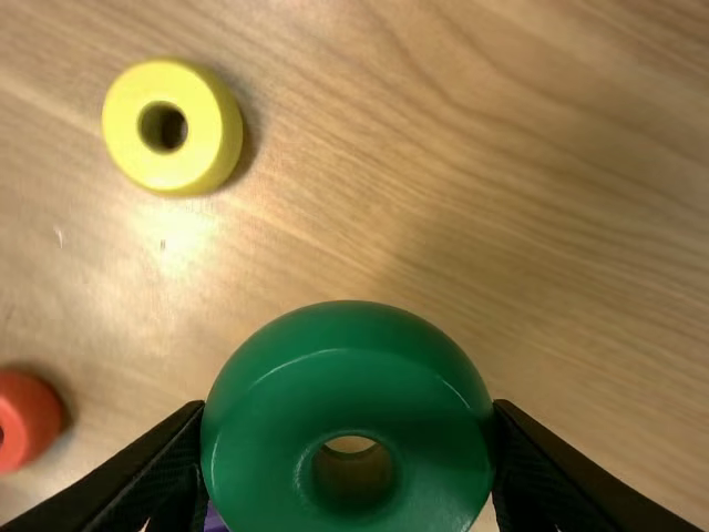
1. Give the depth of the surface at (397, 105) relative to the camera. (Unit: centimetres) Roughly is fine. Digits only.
16
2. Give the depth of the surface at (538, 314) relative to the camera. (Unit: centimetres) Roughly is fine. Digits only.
18
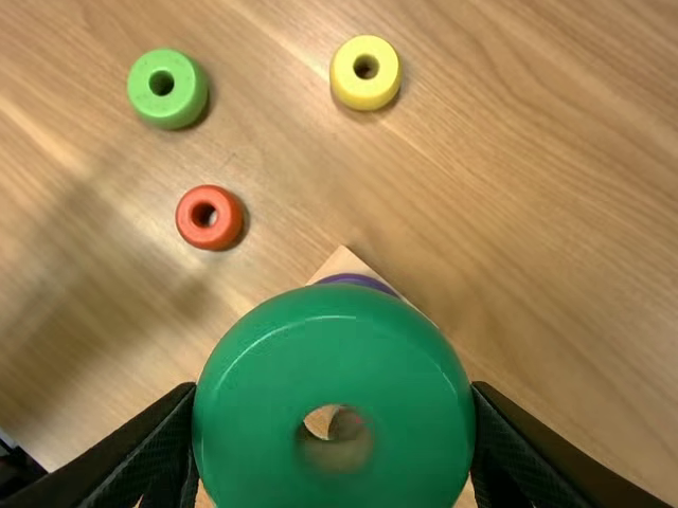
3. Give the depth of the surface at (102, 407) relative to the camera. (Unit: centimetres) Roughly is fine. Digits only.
29
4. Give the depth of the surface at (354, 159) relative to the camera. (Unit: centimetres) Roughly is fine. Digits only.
29
